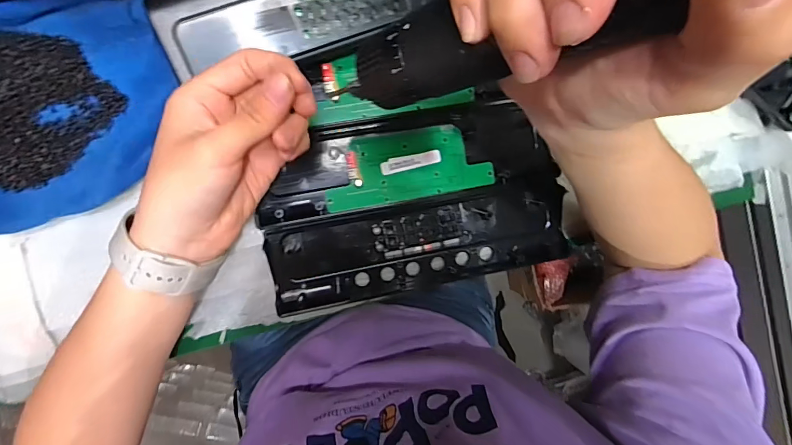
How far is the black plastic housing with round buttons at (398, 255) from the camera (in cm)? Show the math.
Endpoints: (271, 274), (560, 214)
True span ≈ 24.8 cm
Apparent span = √((560 − 271)² + (274 − 214)²) = 295 px
Focal length ≈ 410 px
Depth = focal length × true span / apparent span = 410 × 24.8 / 295 = 34.5 cm
